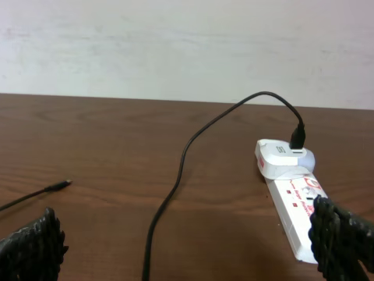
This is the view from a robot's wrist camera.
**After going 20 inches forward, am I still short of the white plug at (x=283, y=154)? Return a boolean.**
False

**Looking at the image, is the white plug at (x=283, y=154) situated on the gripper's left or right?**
Right

